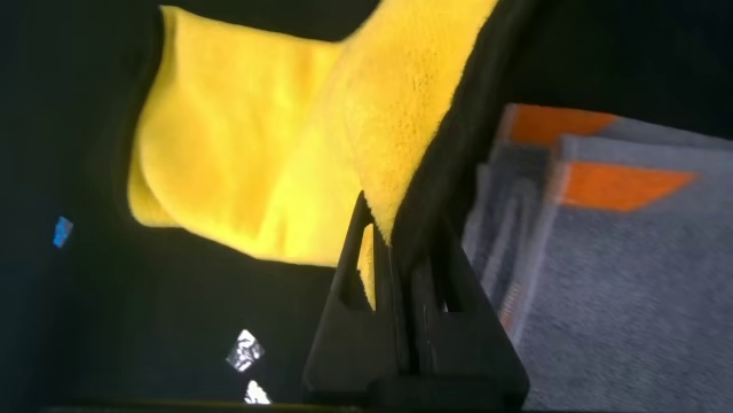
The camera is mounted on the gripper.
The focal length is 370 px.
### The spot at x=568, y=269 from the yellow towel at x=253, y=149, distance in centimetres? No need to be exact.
about 20 cm

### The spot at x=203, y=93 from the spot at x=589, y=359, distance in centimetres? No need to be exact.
about 29 cm

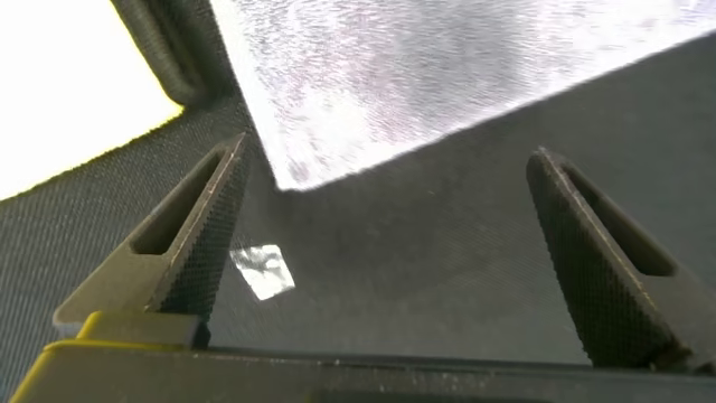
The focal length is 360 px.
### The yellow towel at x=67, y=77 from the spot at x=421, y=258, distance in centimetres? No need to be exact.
about 14 cm

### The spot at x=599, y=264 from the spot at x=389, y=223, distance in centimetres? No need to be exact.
about 8 cm

